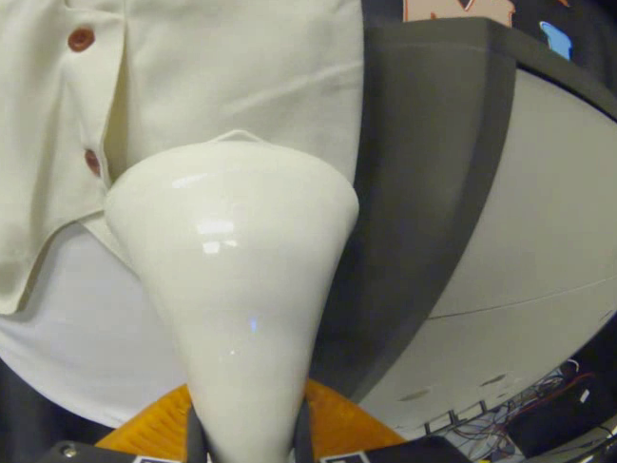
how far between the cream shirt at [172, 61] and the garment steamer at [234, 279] I'd say 11.2 centimeters.
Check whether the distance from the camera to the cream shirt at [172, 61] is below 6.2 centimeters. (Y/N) N
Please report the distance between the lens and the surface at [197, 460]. It's 6.4 centimeters away.
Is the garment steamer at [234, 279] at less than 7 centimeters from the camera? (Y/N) N
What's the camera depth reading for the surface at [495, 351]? Approximately 22.1 centimeters.
